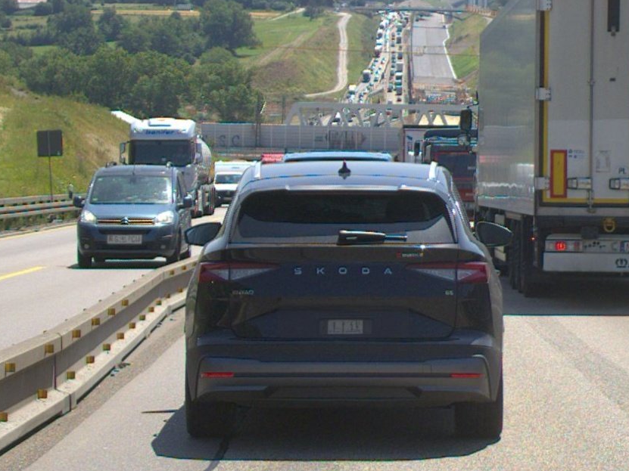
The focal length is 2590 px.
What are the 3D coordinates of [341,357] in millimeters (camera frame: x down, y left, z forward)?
(642, -145, 13733)

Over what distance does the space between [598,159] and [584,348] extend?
23.2 feet

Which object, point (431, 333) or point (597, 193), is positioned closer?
point (431, 333)

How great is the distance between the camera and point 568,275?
32557 mm

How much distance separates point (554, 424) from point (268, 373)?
285 centimetres

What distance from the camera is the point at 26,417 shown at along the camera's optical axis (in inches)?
562

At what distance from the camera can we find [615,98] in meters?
30.0

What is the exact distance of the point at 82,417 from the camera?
16.3 m

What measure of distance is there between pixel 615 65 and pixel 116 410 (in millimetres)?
14225

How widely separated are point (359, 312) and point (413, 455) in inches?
38.2

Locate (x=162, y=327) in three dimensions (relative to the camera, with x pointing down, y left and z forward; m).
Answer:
(0.83, 1.37, 23.43)

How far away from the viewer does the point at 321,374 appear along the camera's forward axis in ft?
44.9

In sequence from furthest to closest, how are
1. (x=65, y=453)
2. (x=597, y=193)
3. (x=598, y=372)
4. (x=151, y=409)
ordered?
(x=597, y=193) → (x=598, y=372) → (x=151, y=409) → (x=65, y=453)

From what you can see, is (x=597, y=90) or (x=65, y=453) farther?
(x=597, y=90)

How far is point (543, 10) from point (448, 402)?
66.7ft

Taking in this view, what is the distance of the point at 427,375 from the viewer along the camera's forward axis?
13656mm

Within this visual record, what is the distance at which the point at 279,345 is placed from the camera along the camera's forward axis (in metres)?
13.8

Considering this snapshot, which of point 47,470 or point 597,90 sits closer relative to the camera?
point 47,470

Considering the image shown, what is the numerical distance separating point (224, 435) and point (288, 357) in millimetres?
918

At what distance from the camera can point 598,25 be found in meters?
30.0

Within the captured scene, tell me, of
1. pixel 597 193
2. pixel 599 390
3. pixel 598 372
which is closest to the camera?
pixel 599 390

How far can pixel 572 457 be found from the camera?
14220 millimetres

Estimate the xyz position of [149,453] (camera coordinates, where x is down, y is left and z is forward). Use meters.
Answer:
(1.19, 0.91, 14.30)
